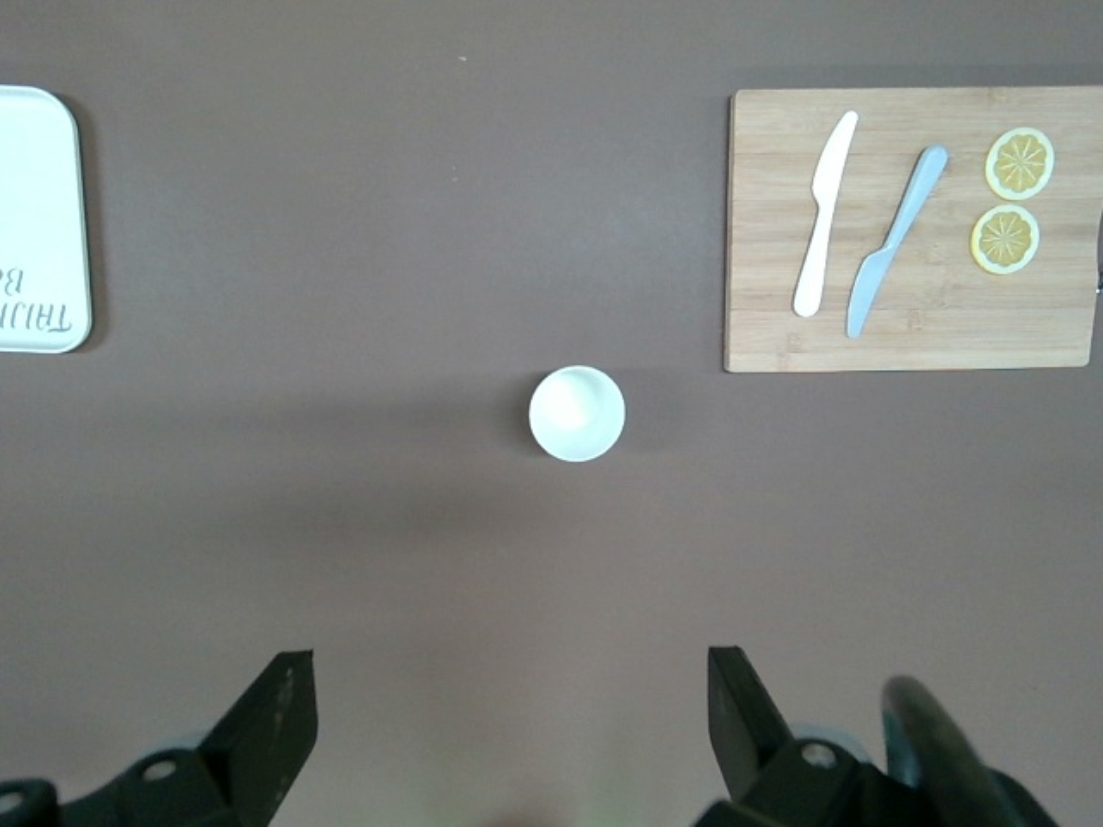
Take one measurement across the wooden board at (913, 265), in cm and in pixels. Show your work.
Actual size ≈ 23.8 cm
Endpoints: (912, 90), (915, 369)
Size in the image = √((915 − 912)² + (369 − 90)²) = 279 px
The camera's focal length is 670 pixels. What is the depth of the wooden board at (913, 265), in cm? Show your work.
Distance from the camera = focal length × actual size ÷ size in the image = 670 × 23.8 ÷ 279 = 57.2 cm
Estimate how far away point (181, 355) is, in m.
0.591
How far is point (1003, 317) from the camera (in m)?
0.593
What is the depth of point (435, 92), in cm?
55.9
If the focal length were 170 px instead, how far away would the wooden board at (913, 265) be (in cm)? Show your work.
Distance from the camera = focal length × actual size ÷ size in the image = 170 × 23.8 ÷ 279 = 14.5 cm
